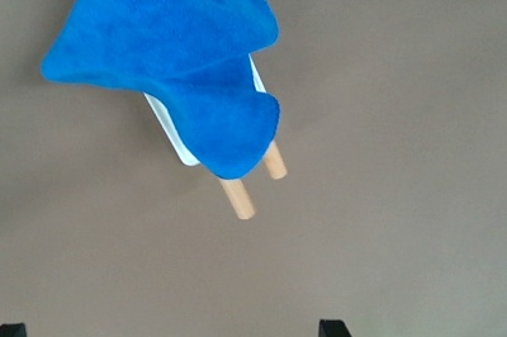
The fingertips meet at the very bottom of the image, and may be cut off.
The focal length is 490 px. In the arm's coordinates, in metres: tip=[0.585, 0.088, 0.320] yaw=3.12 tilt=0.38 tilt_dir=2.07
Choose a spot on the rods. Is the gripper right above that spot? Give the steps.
Rods: pixel (240, 200)
Where the gripper would land: (126, 74)
Offset right in the picture ≈ 0.075 m
Offset up in the picture ≈ -0.071 m
Picture right, in the arm's axes = (cos(yaw), sin(yaw)) = (cos(3.12), sin(3.12)) = (-1.000, 0.022)
Picture up, in the arm's axes = (-sin(yaw), cos(yaw)) = (-0.022, -1.000)
Move = offset right × picture right + offset up × picture up = 0.075 × (-1.000, 0.022) + (-0.071) × (-0.022, -1.000) = (-0.073, 0.073) m
Goal = tip + move = (0.585, 0.088) + (-0.073, 0.073) = (0.512, 0.161) m
Distance to move = √((-0.073)² + 0.073²) = 0.103 m
Lined up (within 0.02 m)? 0.103 ≥ 0.02, so no
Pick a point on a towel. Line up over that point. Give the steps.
Towel: pixel (166, 44)
Where the gripper would land: (126, 74)
Offset right in the picture ≈ 0.021 m
Offset up in the picture ≈ 0.057 m
Picture right, in the arm's axes = (cos(yaw), sin(yaw)) = (cos(3.12), sin(3.12)) = (-1.000, 0.022)
Picture up, in the arm's axes = (-sin(yaw), cos(yaw)) = (-0.022, -1.000)
Move = offset right × picture right + offset up × picture up = 0.021 × (-1.000, 0.022) + 0.057 × (-0.022, -1.000) = (-0.022, -0.057) m
Goal = tip + move = (0.585, 0.088) + (-0.022, -0.057) = (0.563, 0.031) m
Distance to move = √((-0.022)² + (-0.057)²) = 0.061 m
Lined up before moving (within 0.02 m)? 0.061 ≥ 0.02, so no
